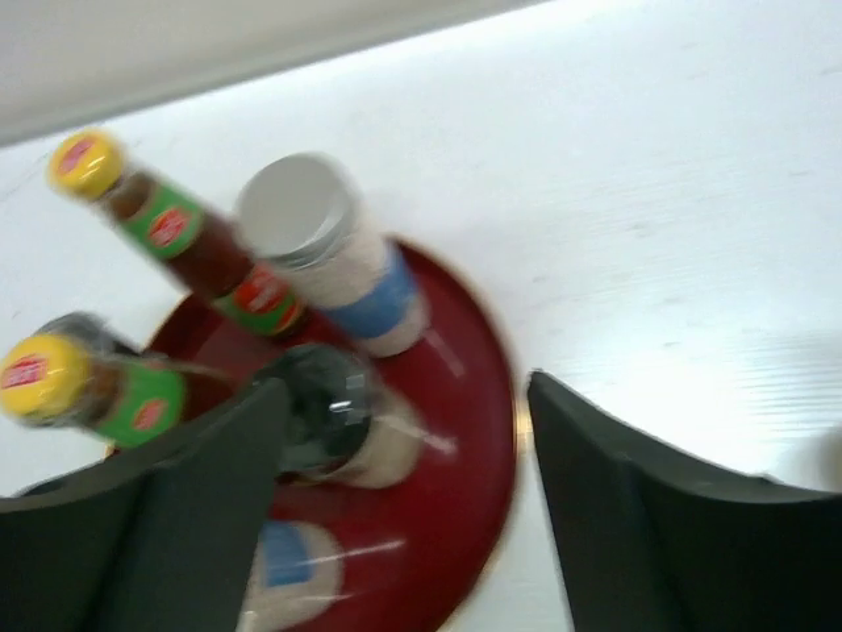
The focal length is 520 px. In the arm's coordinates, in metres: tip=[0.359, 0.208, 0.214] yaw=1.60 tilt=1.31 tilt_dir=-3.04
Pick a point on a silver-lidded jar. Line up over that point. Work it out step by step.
Silver-lidded jar: at (303, 220)
Going straight down, the gripper lands at: (502, 475)
Error right in the image ~ -0.061 m
Error up in the image ~ 0.096 m
Image right, in the arm's axes = (cos(yaw), sin(yaw)) = (cos(1.60), sin(1.60)) = (-0.029, 1.000)
Image up, in the arm's axes = (-sin(yaw), cos(yaw)) = (-1.000, -0.029)
Move = error right * image right + error up * image up = -0.061 * (-0.029, 1.000) + 0.096 * (-1.000, -0.029) = (-0.094, -0.064) m
Goal = tip + move = (0.359, 0.208) + (-0.094, -0.064) = (0.265, 0.144) m
Length of the move = sqrt((-0.094)**2 + (-0.064)**2) = 0.114 m
Lined up before the move (within 0.02 m)? 0.114 >= 0.02, so no
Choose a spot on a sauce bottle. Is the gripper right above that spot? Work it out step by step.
Sauce bottle: at (162, 217)
Going straight down, the gripper lands at: (502, 475)
Error right in the image ~ -0.144 m
Error up in the image ~ 0.114 m
Image right, in the arm's axes = (cos(yaw), sin(yaw)) = (cos(1.60), sin(1.60)) = (-0.029, 1.000)
Image up, in the arm's axes = (-sin(yaw), cos(yaw)) = (-1.000, -0.029)
Move = error right * image right + error up * image up = -0.144 * (-0.029, 1.000) + 0.114 * (-1.000, -0.029) = (-0.110, -0.147) m
Goal = tip + move = (0.359, 0.208) + (-0.110, -0.147) = (0.249, 0.061) m
Length of the move = sqrt((-0.110)**2 + (-0.147)**2) = 0.184 m
Lined up (within 0.02 m)? 0.184 >= 0.02, so no
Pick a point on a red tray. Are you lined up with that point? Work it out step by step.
Red tray: at (419, 539)
Going straight down, the gripper lands at: (502, 475)
Error right in the image ~ -0.055 m
Error up in the image ~ -0.034 m
Image right, in the arm's axes = (cos(yaw), sin(yaw)) = (cos(1.60), sin(1.60)) = (-0.029, 1.000)
Image up, in the arm's axes = (-sin(yaw), cos(yaw)) = (-1.000, -0.029)
Move = error right * image right + error up * image up = -0.055 * (-0.029, 1.000) + (-0.034) * (-1.000, -0.029) = (0.036, -0.054) m
Goal = tip + move = (0.359, 0.208) + (0.036, -0.054) = (0.395, 0.154) m
Length of the move = sqrt(0.036**2 + (-0.054)**2) = 0.065 m
Lined up (within 0.02 m)? 0.065 >= 0.02, so no
